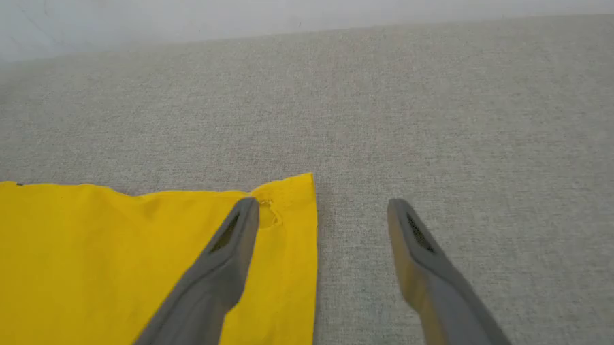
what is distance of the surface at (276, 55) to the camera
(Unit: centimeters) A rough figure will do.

Approximately 31 cm.

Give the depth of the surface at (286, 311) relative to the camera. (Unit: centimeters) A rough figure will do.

Approximately 16 cm.

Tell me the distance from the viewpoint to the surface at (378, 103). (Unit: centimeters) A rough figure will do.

Approximately 24 cm.

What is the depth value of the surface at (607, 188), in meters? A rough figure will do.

Approximately 0.18 m.

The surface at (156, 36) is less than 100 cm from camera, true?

Yes.

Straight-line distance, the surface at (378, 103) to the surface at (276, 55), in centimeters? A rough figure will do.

Approximately 12 cm.

